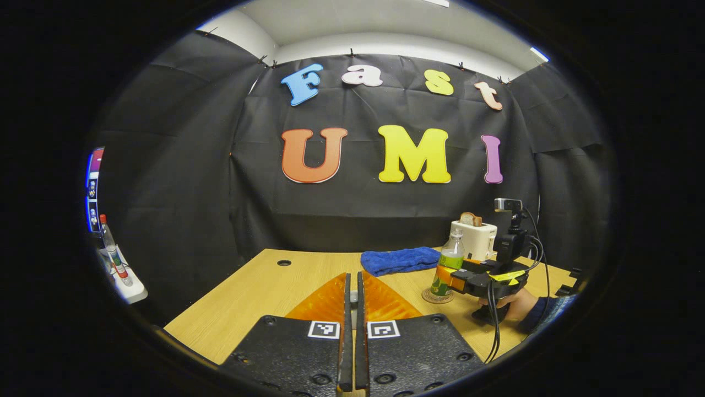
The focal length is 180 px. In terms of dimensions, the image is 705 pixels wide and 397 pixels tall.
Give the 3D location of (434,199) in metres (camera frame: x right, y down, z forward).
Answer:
(0.365, -0.021, 0.725)

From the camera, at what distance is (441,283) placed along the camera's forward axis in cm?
32.8

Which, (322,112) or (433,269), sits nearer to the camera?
(433,269)

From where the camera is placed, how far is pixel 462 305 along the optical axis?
290mm

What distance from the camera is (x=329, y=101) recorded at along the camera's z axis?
777 mm

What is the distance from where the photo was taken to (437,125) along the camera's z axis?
0.73 m

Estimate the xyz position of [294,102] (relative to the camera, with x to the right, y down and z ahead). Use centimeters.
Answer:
(-31.4, -61.9, 77.3)

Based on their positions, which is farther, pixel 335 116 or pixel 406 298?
pixel 335 116

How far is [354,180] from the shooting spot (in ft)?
2.45

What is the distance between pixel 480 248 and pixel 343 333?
0.65 metres

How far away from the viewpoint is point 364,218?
729 millimetres

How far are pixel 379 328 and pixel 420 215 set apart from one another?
0.72 m

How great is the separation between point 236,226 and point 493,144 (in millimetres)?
1417

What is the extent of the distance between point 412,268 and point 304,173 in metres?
0.61

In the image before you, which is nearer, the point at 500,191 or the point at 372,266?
the point at 372,266

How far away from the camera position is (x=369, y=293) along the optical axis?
0.357ft

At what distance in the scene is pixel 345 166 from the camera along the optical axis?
2.466 ft

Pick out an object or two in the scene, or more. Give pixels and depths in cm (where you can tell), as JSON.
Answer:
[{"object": "wooden table", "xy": [259, 287], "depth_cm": 39.2}, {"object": "coaster", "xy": [429, 299], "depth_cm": 34.4}, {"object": "side shelf", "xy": [125, 290]}]
